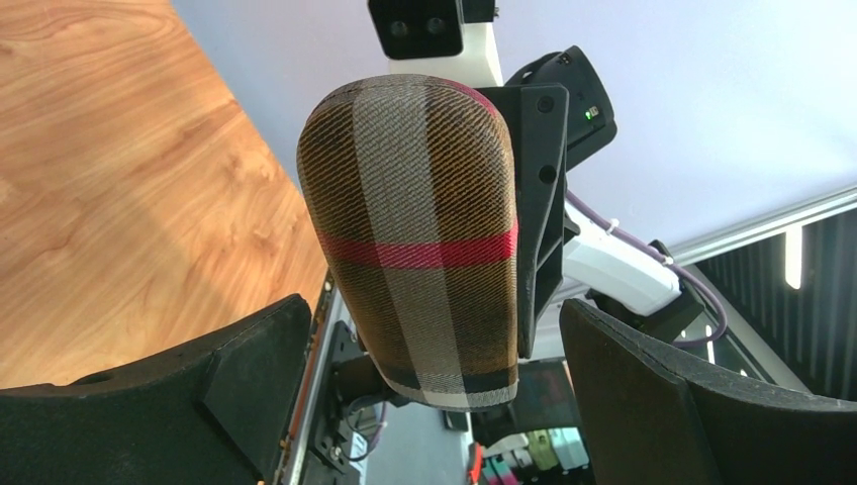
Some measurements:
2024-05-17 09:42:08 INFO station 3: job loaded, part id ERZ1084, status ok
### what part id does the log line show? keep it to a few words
ERZ1084

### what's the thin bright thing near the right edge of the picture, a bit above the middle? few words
a strip light

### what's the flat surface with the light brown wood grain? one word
table

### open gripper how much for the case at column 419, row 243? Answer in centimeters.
about 5.8 cm

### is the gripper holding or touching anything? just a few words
a plaid fabric case

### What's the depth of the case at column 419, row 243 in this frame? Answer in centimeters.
about 12.1 cm

